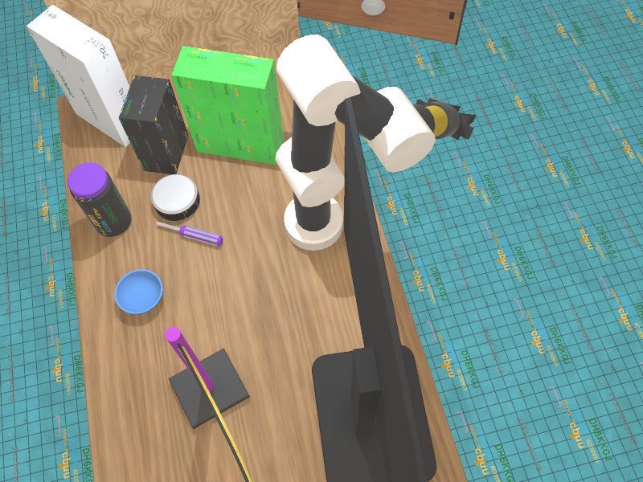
From the viewpoint of this photo, the surface at [271, 149] is 1252 millimetres away.
The box seen at [83, 69] has a depth from the camera of 1132 millimetres.
Along the camera's viewing axis, the surface at [325, 417] is 1070 millimetres out.
The distance separating the box seen at [83, 69] and the can seen at [175, 197] is roughly 265 millimetres.
The can seen at [175, 197] lies at roughly 1230 millimetres from the camera.
The real-world distance between the screwdriver seen at [196, 234] and the jar seen at [99, 199] is approximately 180 millimetres.
Given the surface at [342, 475] and the surface at [280, 130], the farther one from the lens is the surface at [280, 130].
The image puts the screwdriver seen at [196, 234] at a depth of 1213 millimetres.
